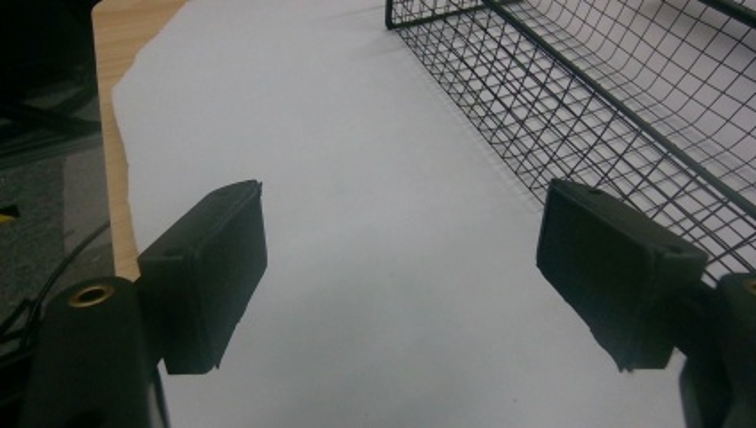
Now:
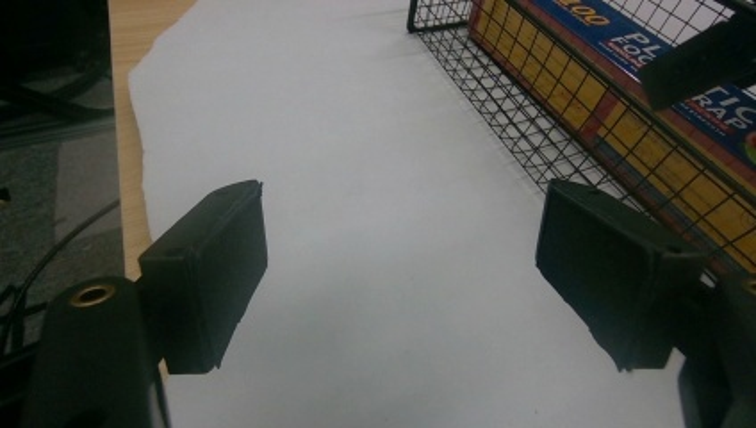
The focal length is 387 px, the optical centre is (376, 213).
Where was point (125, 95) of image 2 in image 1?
[111, 110]
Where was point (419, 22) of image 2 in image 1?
[396, 18]
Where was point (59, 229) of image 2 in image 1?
[69, 241]
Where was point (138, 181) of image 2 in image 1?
[125, 194]
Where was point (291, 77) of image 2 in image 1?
[271, 82]
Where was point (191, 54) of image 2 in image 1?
[173, 65]
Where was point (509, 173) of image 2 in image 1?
[488, 165]
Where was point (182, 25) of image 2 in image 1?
[163, 37]
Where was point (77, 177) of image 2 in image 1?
[82, 190]
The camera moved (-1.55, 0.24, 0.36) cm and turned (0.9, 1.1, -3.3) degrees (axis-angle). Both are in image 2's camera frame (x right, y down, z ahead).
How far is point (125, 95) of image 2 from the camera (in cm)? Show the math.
In image 1: (111, 110)
Lens distortion: small
Corrected for the turn = (111, 110) rotated by (-0.9, -1.1, 3.3) degrees = (107, 100)
Parallax in x = 107 - 125 = -18 px
Pixels from centre = 107 - 376 = -269 px
Depth = (focal length · move right - pixels from centre · move ahead) / parallax = (387 · (-1.55) - (-269) · 0.36) / (-18) = (-599.85 - (-96.84)) / (-18) = -503.01 / (-18) = 27.9 cm
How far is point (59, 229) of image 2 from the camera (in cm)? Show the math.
In image 1: (69, 241)
Lens distortion: small
Corrected for the turn = (69, 241) rotated by (-0.9, -1.1, 3.3) degrees = (55, 229)
Parallax in x = 55 - 59 = -4 px, too small to triangulate
Estimated depth ≈ 94.4 cm
